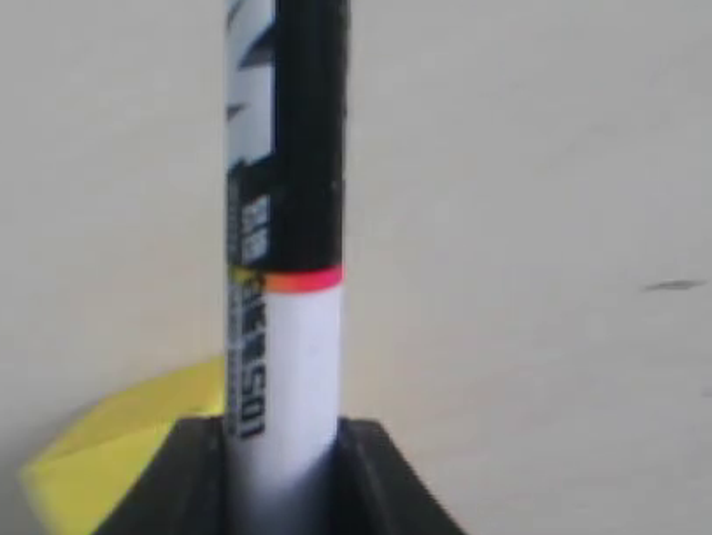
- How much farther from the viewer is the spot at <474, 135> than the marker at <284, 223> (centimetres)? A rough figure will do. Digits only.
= 15
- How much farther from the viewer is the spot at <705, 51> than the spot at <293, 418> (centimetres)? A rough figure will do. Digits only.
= 13
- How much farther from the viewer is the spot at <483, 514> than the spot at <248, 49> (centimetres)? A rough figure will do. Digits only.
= 18
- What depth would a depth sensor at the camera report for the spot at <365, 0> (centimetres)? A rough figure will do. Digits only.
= 24
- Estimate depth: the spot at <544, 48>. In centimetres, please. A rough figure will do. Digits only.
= 24
